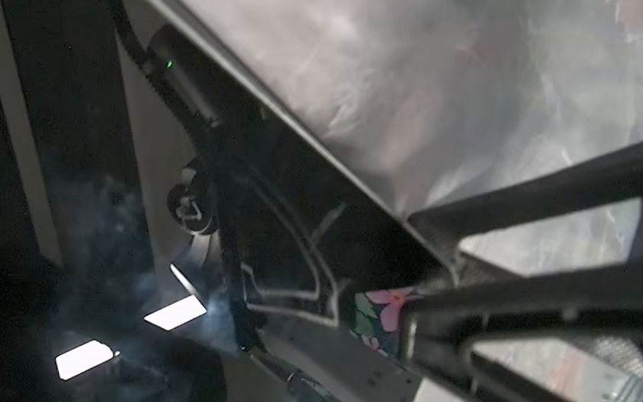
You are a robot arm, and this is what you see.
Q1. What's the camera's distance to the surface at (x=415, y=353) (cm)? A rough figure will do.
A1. Depth: 13 cm.

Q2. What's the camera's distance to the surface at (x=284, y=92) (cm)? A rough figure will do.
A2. Depth: 11 cm.

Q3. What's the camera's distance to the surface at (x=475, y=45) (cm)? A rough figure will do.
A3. Depth: 17 cm.

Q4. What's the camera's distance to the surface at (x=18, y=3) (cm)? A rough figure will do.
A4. Depth: 7 cm.

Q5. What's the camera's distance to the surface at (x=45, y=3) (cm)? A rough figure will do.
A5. Depth: 7 cm.

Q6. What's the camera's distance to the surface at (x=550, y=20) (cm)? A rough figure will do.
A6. Depth: 21 cm.

